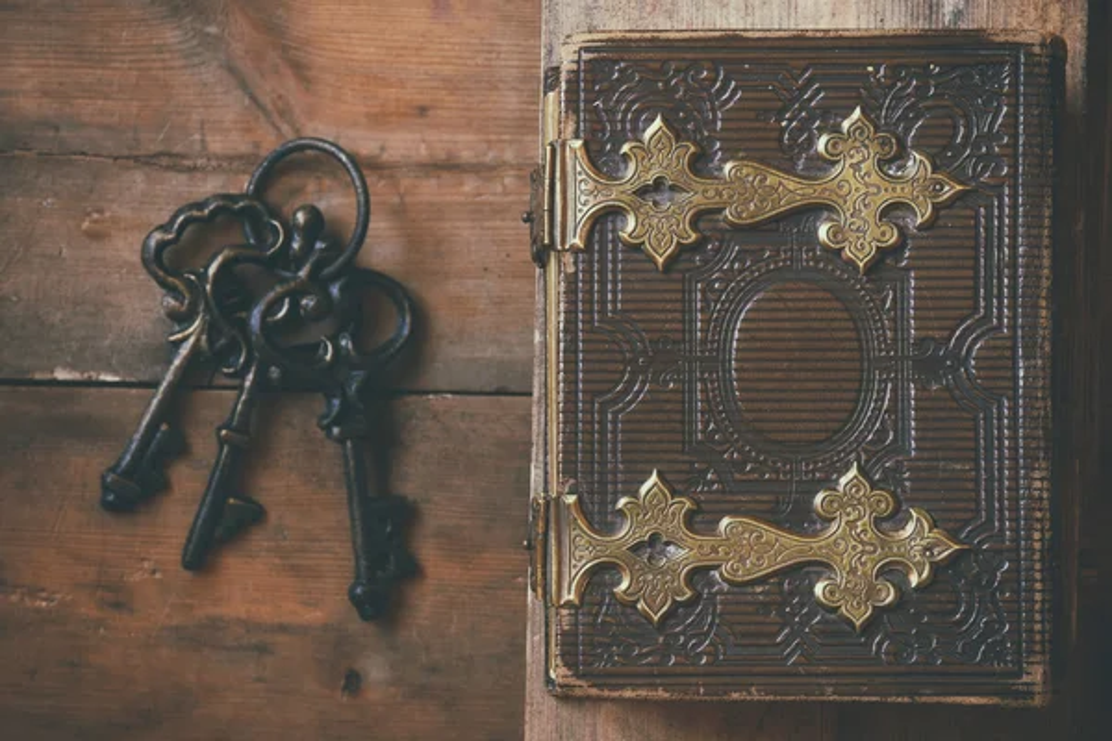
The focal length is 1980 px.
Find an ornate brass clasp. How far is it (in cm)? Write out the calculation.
Pixel: (742, 193)
Edges: (545, 197), (964, 189)
Span in pixels = sqrt((964 - 545)^2 + (197 - 189)^2) = 419 px
Physical span: about 9.3 cm
Distance = focal length * physical span / span in pixels = 1980 * 9.3 / 419 = 43.9 cm
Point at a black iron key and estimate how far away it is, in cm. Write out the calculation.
Pixel: (356, 425)
Edges: (338, 280), (382, 614)
Span in pixels = sqrt((382 - 338)^2 + (614 - 280)^2) = 337 px
Physical span: about 8.3 cm
Distance = focal length * physical span / span in pixels = 1980 * 8.3 / 337 = 48.8 cm
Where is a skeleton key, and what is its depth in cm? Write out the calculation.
Pixel: (260, 369)
Edges: (197, 569), (312, 206)
Span in pixels = sqrt((312 - 197)^2 + (569 - 206)^2) = 381 px
Physical span: about 9.4 cm
Distance = focal length * physical span / span in pixels = 1980 * 9.4 / 381 = 48.9 cm
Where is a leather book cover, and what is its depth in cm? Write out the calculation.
Pixel: (797, 367)
Edges: (797, 39), (797, 695)
Span in pixels = 695 - 39 = 656 px
Physical span: about 14.5 cm
Distance = focal length * physical span / span in pixels = 1980 * 14.5 / 656 = 43.8 cm
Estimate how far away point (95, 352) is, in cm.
50.5
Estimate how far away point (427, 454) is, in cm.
50.2
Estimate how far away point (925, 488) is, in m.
0.440
